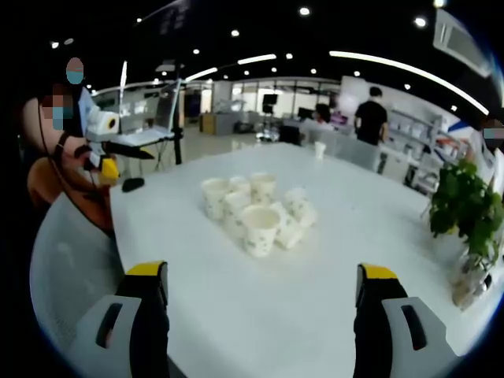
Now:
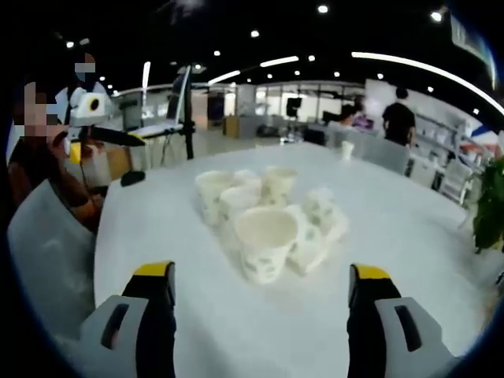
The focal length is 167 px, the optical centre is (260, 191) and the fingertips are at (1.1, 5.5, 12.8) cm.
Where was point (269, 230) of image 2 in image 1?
[260, 221]
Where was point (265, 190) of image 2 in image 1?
[253, 192]
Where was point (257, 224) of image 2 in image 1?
[253, 217]
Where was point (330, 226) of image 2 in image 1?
[301, 217]
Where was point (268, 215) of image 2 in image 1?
[260, 211]
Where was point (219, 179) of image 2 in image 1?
[220, 185]
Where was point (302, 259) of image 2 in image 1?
[284, 239]
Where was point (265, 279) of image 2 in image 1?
[261, 253]
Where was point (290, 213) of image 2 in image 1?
[275, 210]
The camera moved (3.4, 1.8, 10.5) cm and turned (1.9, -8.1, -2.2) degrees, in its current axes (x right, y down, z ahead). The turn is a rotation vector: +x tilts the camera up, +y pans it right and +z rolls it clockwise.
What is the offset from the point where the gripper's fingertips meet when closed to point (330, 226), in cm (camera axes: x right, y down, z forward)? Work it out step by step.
Match in image 1: (301, 217)
Lens distortion: small
Corrected for the turn = (301, 217) rotated by (-1.9, 8.1, 2.2) degrees = (326, 226)
Disparity in x = 326 − 330 = -4 px, too small to triangulate
Depth ≈ 25.1 cm
Right of the camera ≈ 11.3 cm
Down from the camera ≈ 5.6 cm
Offset = (right, down, depth) − fingertips = (11.3, 5.6, 25.1) − (1.1, 5.5, 12.8) = (10.2, 0.1, 12.3) cm
Between the fingers? no
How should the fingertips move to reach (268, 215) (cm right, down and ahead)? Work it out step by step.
Match in image 1: (260, 211)
Lens distortion: small
Corrected for the turn = (260, 211) rotated by (-1.9, 8.1, 2.2) degrees = (283, 217)
Disparity in x = 283 − 268 = 15 px
Pixels from centre = 283 − 260 = 23 px
Depth = (focal length × move right − pixels from centre × move ahead) ÷ disparity = (167 × 3.4 − 23 × 10.5) ÷ 15 = (567.8 − 241.5) ÷ 15 = 326.3 ÷ 15 = 21.8 cm
Right of the camera = (x − centre x) × depth ÷ focal length = (268 − 260) × 21.8 ÷ 167 = 1.0 cm
Down from the camera = (y − centre y) × depth ÷ focal length = (215 − 191) × 21.8 ÷ 167 = 3.1 cm
Offset = (right, down, depth) − fingertips = (1.0, 3.1, 21.8) − (1.1, 5.5, 12.8) = (-0.1, -2.4, 9.0) cm
Between the fingers? no
